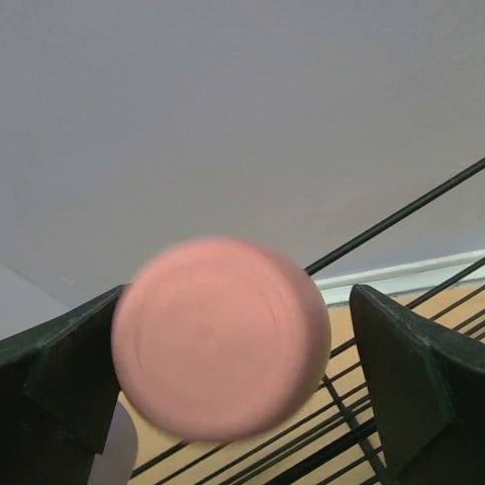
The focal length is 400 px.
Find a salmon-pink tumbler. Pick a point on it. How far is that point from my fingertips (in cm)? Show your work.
Where the fingertips would meet: at (243, 291), depth ≈ 14.9 cm
Salmon-pink tumbler: at (221, 335), depth ≈ 10.6 cm
Forward = object depth − fingertip depth = 10.6 − 14.9 = -4.3 cm
Right of the fingertips ≈ -0.4 cm
Down from the fingertips ≈ 0.7 cm
Total distance = √(forward² + right² + down²) = √((-4.3)² + (-0.4)² + 0.7²) = 4.4 cm
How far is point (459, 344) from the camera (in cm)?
8.7
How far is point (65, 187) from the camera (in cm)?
37.1
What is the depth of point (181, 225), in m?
0.414
